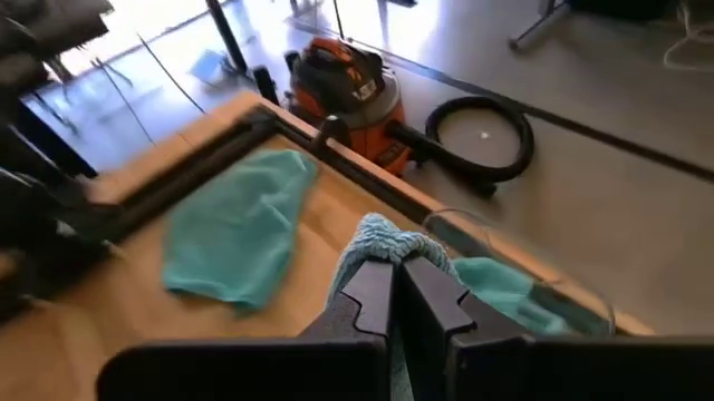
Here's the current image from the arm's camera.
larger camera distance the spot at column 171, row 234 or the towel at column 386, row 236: The spot at column 171, row 234
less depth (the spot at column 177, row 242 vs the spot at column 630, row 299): The spot at column 177, row 242
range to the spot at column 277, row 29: 3.0m
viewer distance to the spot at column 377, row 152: 1.4m
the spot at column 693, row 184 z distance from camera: 1.4m
